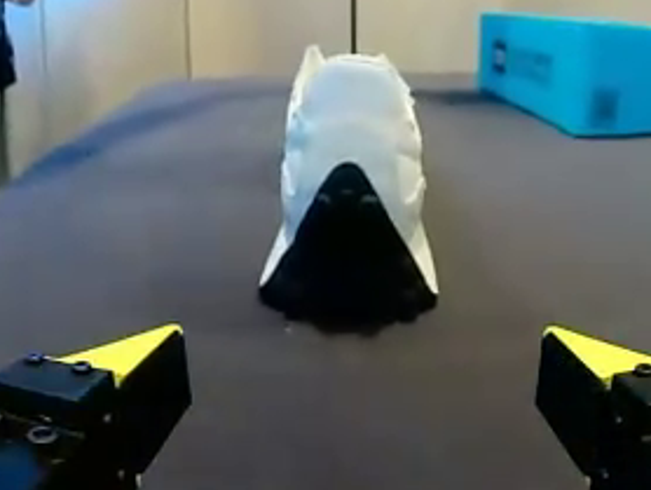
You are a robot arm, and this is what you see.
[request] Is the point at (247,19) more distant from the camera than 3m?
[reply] No.
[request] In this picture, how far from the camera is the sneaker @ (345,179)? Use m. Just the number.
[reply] 0.21
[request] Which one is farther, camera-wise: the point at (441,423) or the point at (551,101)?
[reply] point at (551,101)
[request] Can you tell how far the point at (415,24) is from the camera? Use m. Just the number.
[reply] 1.70
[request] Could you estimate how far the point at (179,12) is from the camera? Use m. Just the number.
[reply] 1.89
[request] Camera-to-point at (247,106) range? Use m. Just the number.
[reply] 0.72
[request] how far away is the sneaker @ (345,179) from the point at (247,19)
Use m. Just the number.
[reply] 1.85
